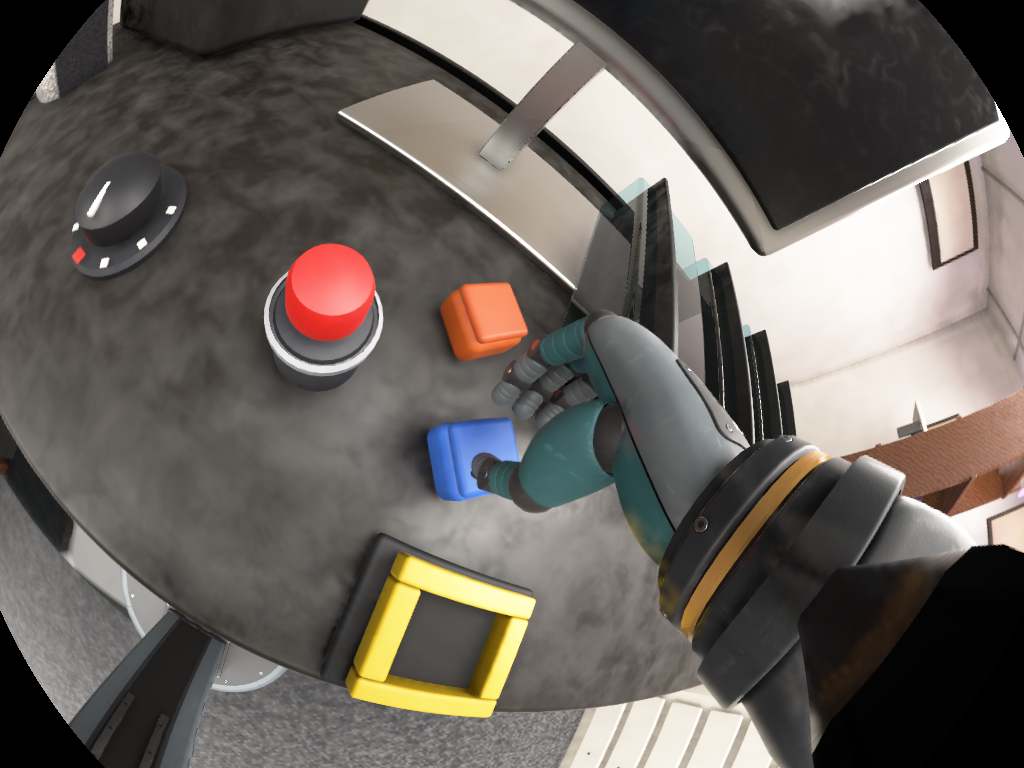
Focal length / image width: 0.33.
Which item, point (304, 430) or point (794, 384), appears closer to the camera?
point (304, 430)

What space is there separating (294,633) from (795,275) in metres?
2.425

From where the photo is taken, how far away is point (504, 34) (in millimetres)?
997

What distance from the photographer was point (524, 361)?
0.184m

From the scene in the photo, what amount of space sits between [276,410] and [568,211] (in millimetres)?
428

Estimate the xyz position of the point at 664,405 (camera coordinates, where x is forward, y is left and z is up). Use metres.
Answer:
(0.085, -0.041, -0.006)

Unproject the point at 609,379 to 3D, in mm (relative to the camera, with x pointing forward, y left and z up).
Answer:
(105, -31, 1)

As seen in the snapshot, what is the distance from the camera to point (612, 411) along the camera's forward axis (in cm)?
9.8

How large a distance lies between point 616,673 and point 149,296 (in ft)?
1.857

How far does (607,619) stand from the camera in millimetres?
289

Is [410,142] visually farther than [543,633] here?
Yes

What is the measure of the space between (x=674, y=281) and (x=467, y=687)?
15.35 inches

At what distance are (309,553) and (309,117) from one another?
16.64 inches

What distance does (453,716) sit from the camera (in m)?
0.722

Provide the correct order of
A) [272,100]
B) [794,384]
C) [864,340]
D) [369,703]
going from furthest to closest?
1. [794,384]
2. [864,340]
3. [369,703]
4. [272,100]

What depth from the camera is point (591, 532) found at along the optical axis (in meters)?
0.309

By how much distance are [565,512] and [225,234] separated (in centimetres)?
38.3

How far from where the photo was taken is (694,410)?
3.22 inches

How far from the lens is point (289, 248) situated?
8.35 inches

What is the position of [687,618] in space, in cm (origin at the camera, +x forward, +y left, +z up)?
(5.3, -3.8, -5.0)

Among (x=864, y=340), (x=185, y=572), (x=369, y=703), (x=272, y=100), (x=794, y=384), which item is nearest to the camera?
(x=185, y=572)

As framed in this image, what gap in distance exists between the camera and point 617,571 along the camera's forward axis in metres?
0.316

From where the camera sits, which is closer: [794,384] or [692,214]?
[692,214]
